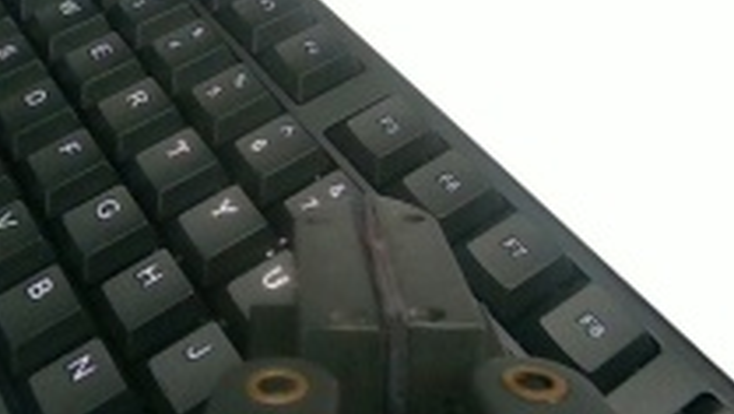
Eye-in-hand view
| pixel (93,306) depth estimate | 0.140 m |
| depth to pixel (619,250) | 0.173 m |
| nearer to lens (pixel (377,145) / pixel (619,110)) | pixel (377,145) |
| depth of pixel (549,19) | 0.217 m |
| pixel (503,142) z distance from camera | 0.190 m |
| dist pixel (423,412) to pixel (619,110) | 0.138 m |
